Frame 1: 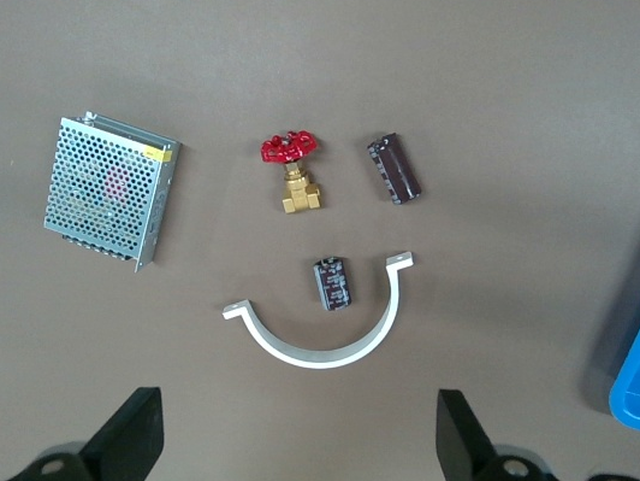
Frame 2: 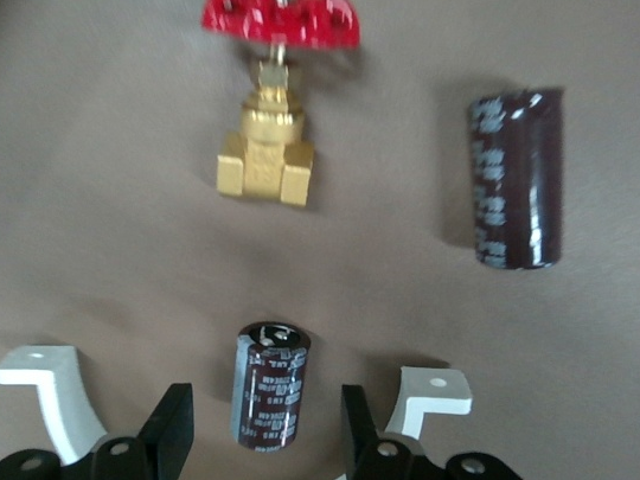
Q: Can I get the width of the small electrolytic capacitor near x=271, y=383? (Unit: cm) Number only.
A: 2.8
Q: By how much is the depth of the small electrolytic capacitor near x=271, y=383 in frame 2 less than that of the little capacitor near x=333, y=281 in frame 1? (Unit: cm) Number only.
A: 27.3
